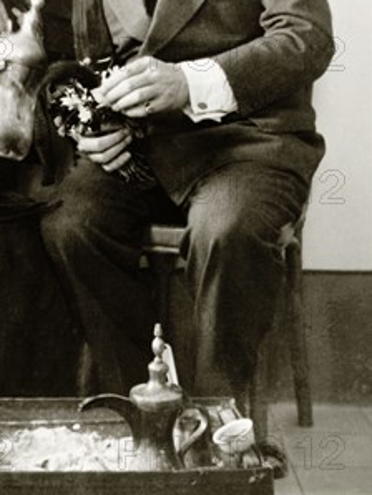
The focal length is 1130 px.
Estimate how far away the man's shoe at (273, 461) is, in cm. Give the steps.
Edge pixels: (259, 441), (284, 477)
Physical size parallel to the image plane: about 10.5 cm
Size in pixels = sqrt((284 - 259)^2 + (477 - 441)^2) = 44 px
Distance from the camera = focal length * physical size / size in pixels = 1130 * 10.5 / 44 = 269.7 cm
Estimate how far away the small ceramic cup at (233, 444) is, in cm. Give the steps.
Edge pixels: (236, 419), (236, 465)
Physical size parallel to the image plane: about 8.5 cm
Size in pixels = 465 - 419 = 46 px
Distance from the camera = focal length * physical size / size in pixels = 1130 * 8.5 / 46 = 208.8 cm
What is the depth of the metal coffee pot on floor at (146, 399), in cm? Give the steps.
Edge pixels: (99, 394), (174, 470)
Physical size parallel to the image plane: about 19.5 cm
Size in pixels = sqrt((174 - 99)^2 + (470 - 394)^2) = 107 px
Distance from the camera = focal length * physical size / size in pixels = 1130 * 19.5 / 107 = 205.9 cm
